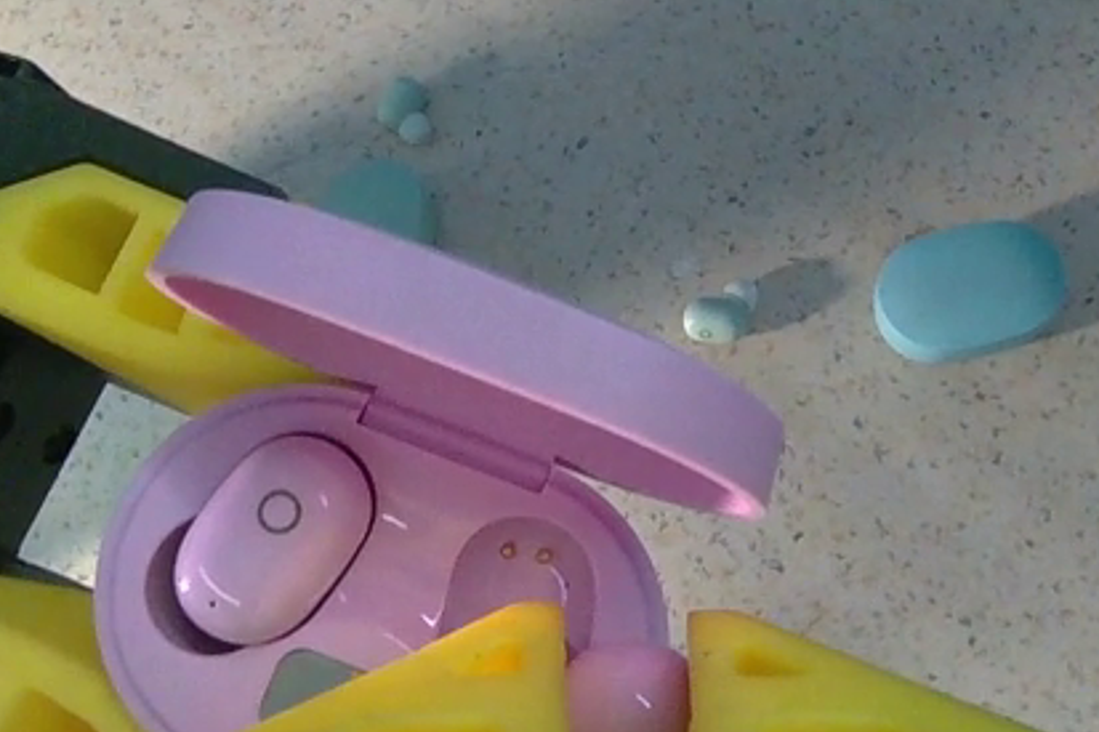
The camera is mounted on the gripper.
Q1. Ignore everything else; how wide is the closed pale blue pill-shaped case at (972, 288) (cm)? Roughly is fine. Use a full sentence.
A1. For the closed pale blue pill-shaped case at (972, 288), the width is 4cm.

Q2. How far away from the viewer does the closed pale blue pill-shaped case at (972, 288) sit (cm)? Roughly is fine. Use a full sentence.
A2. The closed pale blue pill-shaped case at (972, 288) sits 33cm from the camera.

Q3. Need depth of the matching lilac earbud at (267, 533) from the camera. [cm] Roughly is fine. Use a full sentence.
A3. The distance between the lens and the matching lilac earbud at (267, 533) is 10cm.

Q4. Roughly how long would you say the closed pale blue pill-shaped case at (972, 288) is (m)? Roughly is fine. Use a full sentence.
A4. Taking its longest dimension, the closed pale blue pill-shaped case at (972, 288) measures about 0.06m.

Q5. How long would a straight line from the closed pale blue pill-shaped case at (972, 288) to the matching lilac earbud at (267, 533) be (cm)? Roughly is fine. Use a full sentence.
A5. Between the closed pale blue pill-shaped case at (972, 288) and the matching lilac earbud at (267, 533), the distance is 27cm.

